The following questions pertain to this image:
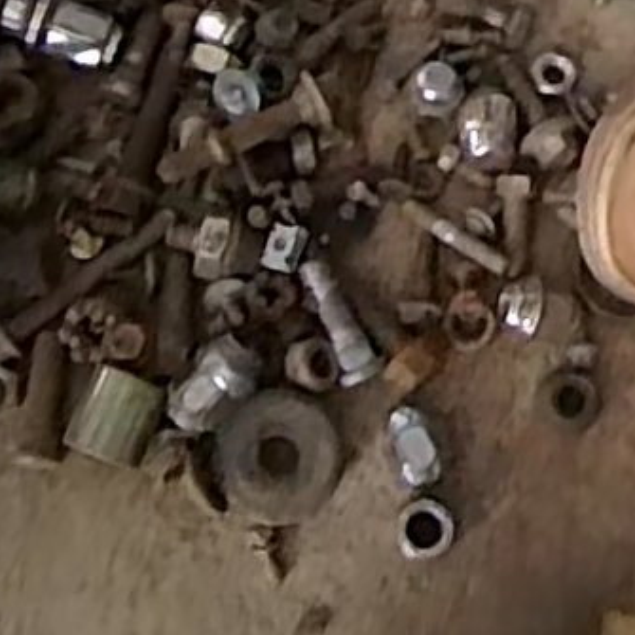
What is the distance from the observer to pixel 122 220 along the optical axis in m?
0.439

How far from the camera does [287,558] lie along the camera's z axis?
429mm

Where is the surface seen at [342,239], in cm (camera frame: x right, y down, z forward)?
(0.9, -2.9, 44.7)

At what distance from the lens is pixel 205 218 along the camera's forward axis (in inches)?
17.03

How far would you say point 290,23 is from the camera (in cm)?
44.2

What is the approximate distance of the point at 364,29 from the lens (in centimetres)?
45.2

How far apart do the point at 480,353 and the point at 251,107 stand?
12.2 centimetres

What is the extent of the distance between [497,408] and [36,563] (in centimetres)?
16.7

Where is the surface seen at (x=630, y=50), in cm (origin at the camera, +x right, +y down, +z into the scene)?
(12.0, -10.3, 45.8)

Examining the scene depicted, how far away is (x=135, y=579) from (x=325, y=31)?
207mm

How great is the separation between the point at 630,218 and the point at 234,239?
13.6cm

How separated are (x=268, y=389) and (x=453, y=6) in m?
0.161

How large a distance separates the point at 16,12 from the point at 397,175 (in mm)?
150

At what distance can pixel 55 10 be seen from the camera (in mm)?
435

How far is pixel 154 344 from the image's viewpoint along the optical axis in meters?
0.433

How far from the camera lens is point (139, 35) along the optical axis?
0.454 m

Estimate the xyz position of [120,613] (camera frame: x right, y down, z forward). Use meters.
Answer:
(-0.066, 0.099, 0.422)

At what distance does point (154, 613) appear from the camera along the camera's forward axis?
42.3cm
